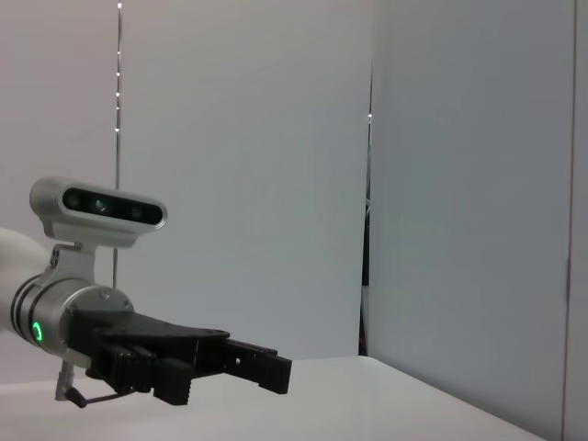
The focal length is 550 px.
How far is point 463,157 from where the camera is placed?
29.74 inches

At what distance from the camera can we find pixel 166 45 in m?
0.794

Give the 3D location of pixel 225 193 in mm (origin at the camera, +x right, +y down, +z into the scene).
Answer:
(-113, -43, 840)

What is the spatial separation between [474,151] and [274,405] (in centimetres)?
41.6

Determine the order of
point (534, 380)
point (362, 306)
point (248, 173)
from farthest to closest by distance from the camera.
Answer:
1. point (362, 306)
2. point (248, 173)
3. point (534, 380)

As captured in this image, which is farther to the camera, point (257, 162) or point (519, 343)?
point (257, 162)

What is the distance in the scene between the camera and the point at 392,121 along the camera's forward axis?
0.901 m

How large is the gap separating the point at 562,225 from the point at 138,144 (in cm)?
55.4

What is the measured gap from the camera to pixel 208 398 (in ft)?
2.302

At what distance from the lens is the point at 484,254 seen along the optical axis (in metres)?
0.722

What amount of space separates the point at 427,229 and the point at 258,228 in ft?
0.843

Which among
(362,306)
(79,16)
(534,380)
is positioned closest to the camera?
(534,380)

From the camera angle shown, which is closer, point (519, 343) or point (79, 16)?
point (519, 343)

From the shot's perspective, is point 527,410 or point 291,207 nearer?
point 527,410

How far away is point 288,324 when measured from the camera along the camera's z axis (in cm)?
89.3

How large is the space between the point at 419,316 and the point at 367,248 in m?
0.164

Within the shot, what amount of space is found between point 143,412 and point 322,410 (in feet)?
0.687

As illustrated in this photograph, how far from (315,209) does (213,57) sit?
0.281 metres

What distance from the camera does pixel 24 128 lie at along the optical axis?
2.386ft

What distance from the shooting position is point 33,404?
65.4cm

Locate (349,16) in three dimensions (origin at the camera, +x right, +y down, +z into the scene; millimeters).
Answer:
(81, -337, 917)

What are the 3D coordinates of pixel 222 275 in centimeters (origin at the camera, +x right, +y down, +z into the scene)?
(-11.8, 8.1, 84.5)

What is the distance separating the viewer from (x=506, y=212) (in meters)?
0.689
